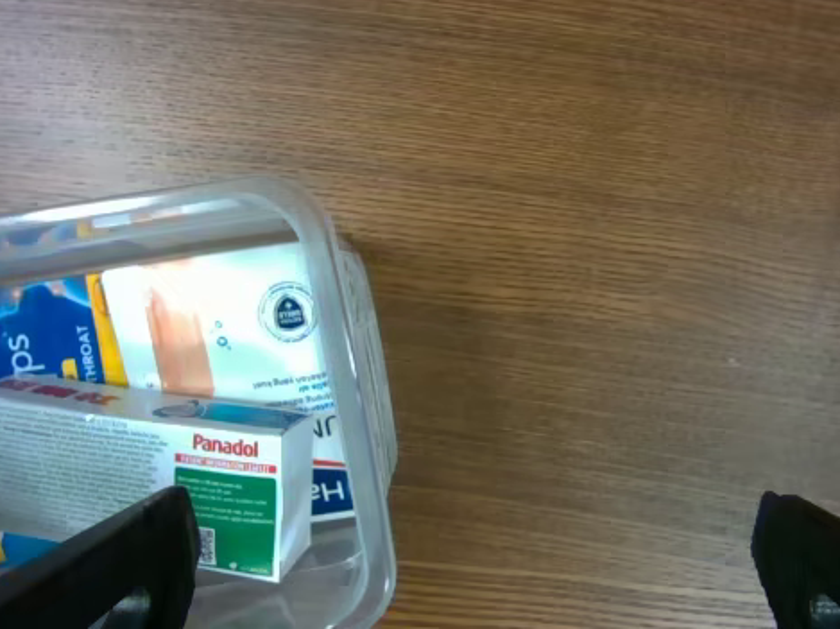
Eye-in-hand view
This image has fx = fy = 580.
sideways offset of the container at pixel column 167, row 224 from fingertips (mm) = left 116
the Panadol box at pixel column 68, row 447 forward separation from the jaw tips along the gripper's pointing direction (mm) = 79
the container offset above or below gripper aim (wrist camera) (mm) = up 12
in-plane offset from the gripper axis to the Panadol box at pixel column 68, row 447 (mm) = left 138 and down 49
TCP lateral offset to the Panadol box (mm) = left 138
